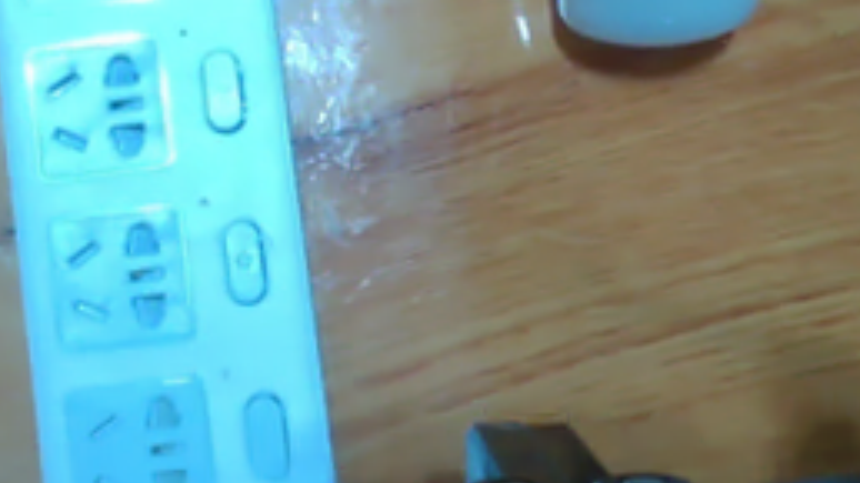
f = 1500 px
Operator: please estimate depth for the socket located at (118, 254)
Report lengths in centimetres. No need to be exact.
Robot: 36 centimetres
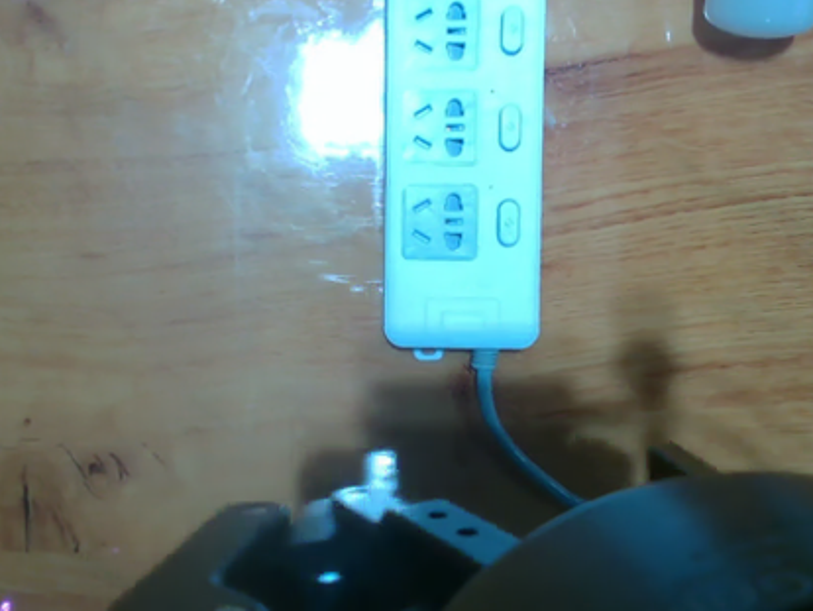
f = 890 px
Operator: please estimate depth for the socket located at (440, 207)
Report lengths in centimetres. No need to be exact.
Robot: 39 centimetres
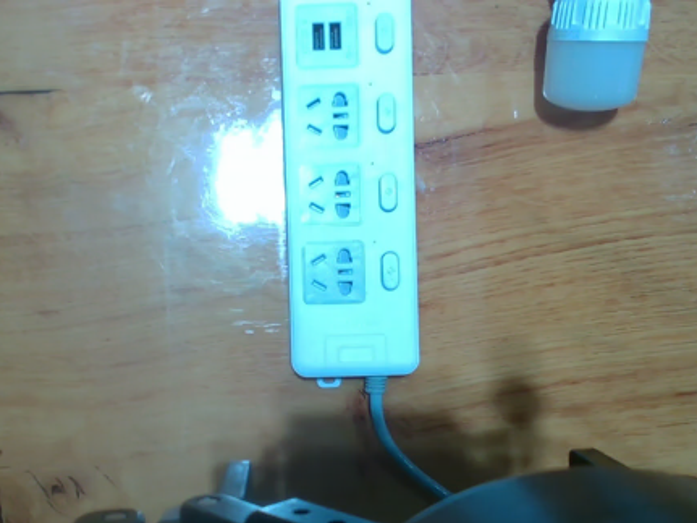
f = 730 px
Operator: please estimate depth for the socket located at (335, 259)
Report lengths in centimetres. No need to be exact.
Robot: 39 centimetres
